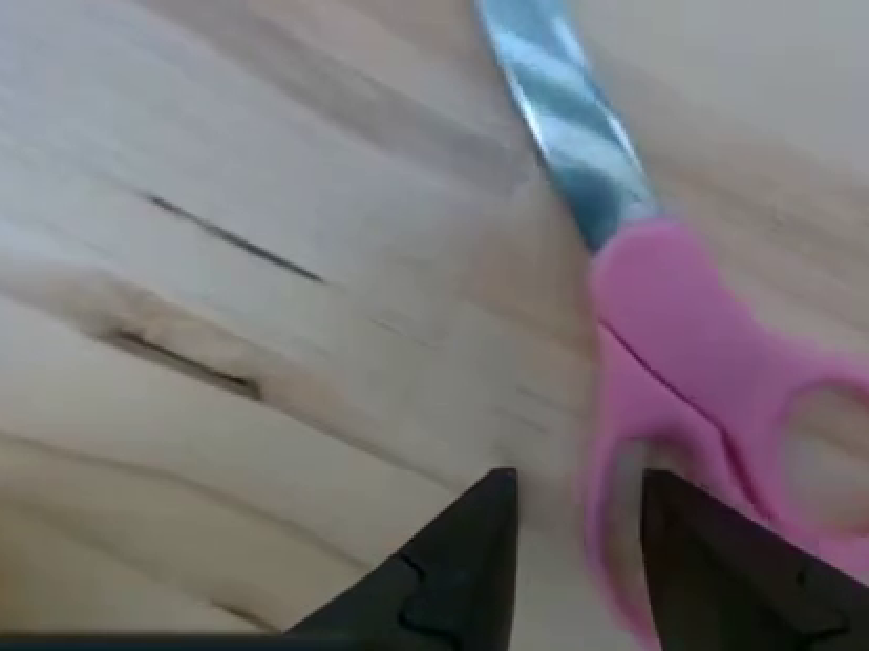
Q1. I need the offset from my fingertips to the pink scissors along my own left/right, up/down and forward/back axes. A rough figure will do. Answer in a sentence.
A1. The arm brings its fingertips to the pink scissors by translating the gripper 2 centimetres to the right, 2 centimetres up and 0 centimetres back.

